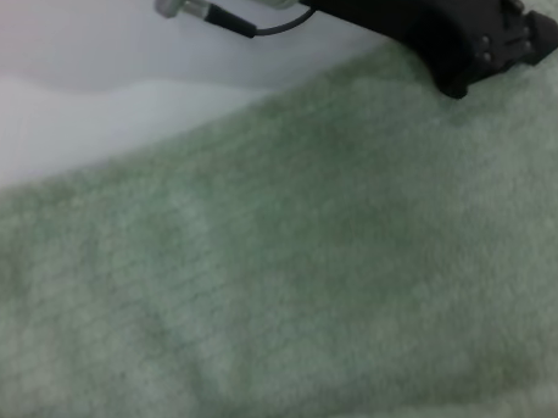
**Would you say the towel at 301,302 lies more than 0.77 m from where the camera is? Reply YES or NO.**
NO

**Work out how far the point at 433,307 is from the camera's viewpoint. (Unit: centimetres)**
That's 33.0 cm.

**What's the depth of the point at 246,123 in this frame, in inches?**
About 14.1 in from the camera.

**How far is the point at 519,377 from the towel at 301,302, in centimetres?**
9.9 cm

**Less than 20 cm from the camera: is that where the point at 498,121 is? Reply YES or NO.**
NO

